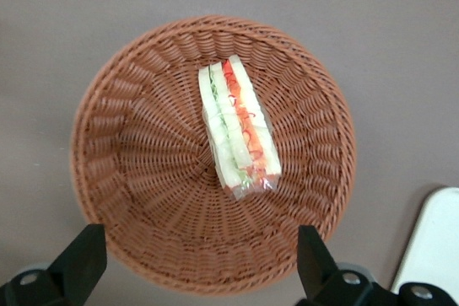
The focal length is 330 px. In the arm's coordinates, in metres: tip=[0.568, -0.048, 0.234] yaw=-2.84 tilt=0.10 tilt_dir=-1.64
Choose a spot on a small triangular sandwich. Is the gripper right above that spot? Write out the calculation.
Small triangular sandwich: at (238, 128)
Where the gripper would land: (210, 157)
Gap right in the picture ≈ 0.026 m
Gap up in the picture ≈ 0.041 m
Picture right, in the arm's axes = (cos(yaw), sin(yaw)) = (cos(-2.84), sin(-2.84)) = (-0.955, -0.297)
Picture up, in the arm's axes = (-sin(yaw), cos(yaw)) = (0.297, -0.955)
Move = gap right · picture right + gap up · picture up = 0.026 · (-0.955, -0.297) + 0.041 · (0.297, -0.955) = (-0.013, -0.047) m
Target = tip + move = (0.568, -0.048) + (-0.013, -0.047) = (0.555, -0.095) m
Length of the move = √((-0.013)² + (-0.047)²) = 0.049 m
Lined up (within 0.02 m)? 0.049 ≥ 0.02, so no
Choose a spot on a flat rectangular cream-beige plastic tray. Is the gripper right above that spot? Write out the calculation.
Flat rectangular cream-beige plastic tray: at (455, 251)
Where the gripper would land: (210, 157)
Gap right in the picture ≈ 0.308 m
Gap up in the picture ≈ -0.128 m
Picture right, in the arm's axes = (cos(yaw), sin(yaw)) = (cos(-2.84), sin(-2.84)) = (-0.955, -0.297)
Picture up, in the arm's axes = (-sin(yaw), cos(yaw)) = (0.297, -0.955)
Move = gap right · picture right + gap up · picture up = 0.308 · (-0.955, -0.297) + (-0.128) · (0.297, -0.955) = (-0.332, 0.031) m
Target = tip + move = (0.568, -0.048) + (-0.332, 0.031) = (0.236, -0.017) m
Length of the move = √((-0.332)² + 0.031²) = 0.333 m
Lined up (within 0.02 m)? 0.333 ≥ 0.02, so no
